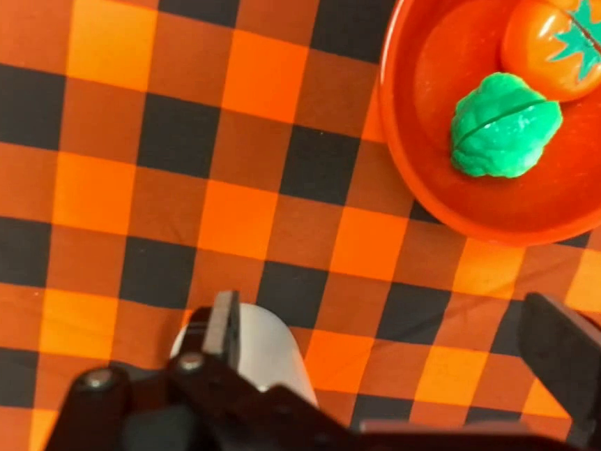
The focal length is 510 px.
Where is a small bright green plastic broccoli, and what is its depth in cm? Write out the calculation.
Position in the image: (505, 126)
Edges: (457, 104), (540, 156)
Size in the image = √((540 - 457)² + (156 - 104)²) = 98 px
True size ≈ 5.2 cm
Depth = focal length · true size / size in the image = 510 · 5.2 / 98 = 27.1 cm
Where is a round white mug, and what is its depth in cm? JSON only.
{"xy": [270, 343], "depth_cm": 27.8}
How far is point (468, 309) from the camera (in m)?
0.340
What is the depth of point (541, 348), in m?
0.149
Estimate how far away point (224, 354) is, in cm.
12.4
